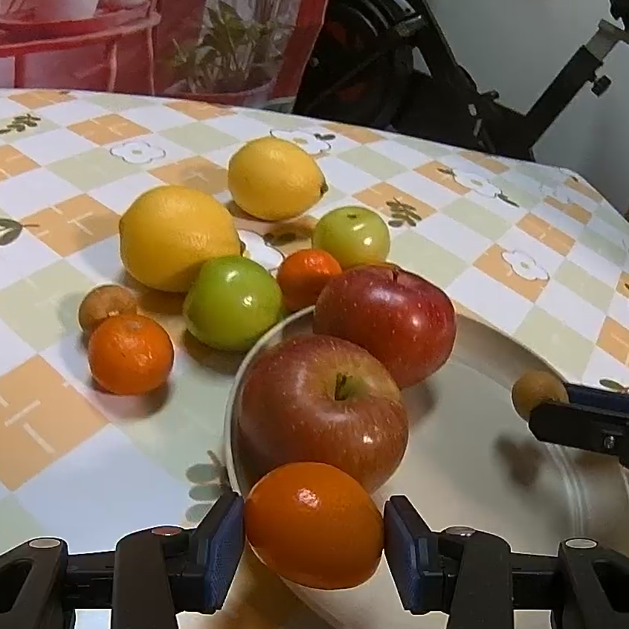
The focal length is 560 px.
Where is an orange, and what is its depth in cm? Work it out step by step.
Pixel: (311, 524)
Endpoints: (314, 462), (314, 589)
Span in pixels = 589 − 462 = 127 px
Physical span ≈ 3.4 cm
Distance = focal length × physical span / span in pixels = 560 × 3.4 / 127 = 15.0 cm
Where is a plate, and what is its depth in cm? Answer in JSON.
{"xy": [581, 490], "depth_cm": 25.9}
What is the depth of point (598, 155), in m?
1.305
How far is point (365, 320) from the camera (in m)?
0.238
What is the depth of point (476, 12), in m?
1.298
